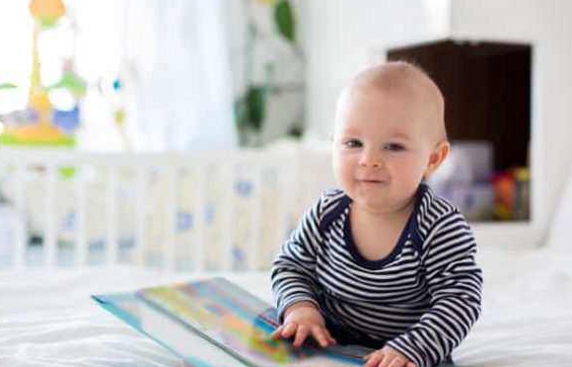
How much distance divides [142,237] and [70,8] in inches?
38.6

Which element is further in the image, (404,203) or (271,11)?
(271,11)

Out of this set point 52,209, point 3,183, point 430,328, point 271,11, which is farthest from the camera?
point 271,11

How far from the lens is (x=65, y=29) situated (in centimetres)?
261

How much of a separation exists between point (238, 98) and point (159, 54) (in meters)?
0.42

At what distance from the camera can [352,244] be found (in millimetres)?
1005

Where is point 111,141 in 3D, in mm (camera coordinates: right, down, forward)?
(-577, -139, 2678)

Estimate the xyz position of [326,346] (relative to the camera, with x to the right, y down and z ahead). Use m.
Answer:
(0.05, 0.19, 0.93)

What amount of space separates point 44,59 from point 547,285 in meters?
1.73

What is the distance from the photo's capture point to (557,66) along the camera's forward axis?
2.30 metres

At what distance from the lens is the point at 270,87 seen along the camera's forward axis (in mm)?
2995

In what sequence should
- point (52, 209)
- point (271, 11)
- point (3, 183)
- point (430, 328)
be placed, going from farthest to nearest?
point (271, 11), point (3, 183), point (52, 209), point (430, 328)

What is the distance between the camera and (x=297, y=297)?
991mm

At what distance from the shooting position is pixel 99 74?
2.65 metres

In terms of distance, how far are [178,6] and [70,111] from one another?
0.49 metres

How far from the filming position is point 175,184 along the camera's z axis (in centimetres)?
209

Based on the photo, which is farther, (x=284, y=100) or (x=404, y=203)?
(x=284, y=100)

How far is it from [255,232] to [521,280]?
0.76 m

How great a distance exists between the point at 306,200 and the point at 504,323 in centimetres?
100

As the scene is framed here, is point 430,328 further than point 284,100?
No

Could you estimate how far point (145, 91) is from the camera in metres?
2.57

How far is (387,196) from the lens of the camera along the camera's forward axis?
970mm

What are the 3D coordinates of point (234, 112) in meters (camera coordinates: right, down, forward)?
(-0.18, -0.24, 2.79)
